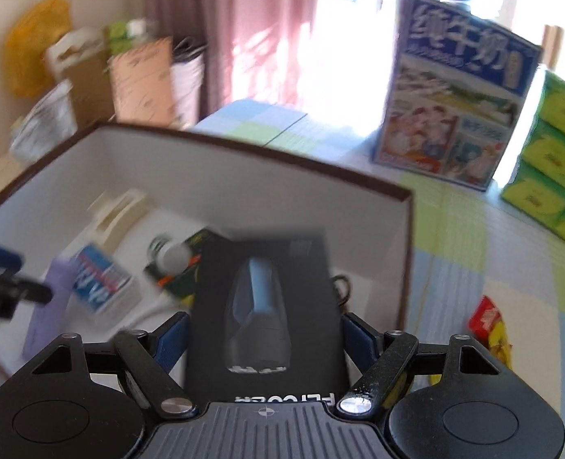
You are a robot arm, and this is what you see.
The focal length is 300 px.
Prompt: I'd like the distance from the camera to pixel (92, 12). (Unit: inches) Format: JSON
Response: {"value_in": 44.3}

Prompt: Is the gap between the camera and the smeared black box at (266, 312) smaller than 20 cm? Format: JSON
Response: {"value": true}

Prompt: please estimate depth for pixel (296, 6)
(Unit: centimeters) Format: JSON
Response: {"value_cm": 111.5}

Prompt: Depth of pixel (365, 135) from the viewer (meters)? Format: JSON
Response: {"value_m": 0.536}

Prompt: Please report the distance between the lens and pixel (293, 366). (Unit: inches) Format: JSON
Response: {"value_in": 4.5}

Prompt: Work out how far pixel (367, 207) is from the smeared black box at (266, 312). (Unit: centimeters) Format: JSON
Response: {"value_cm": 15.3}

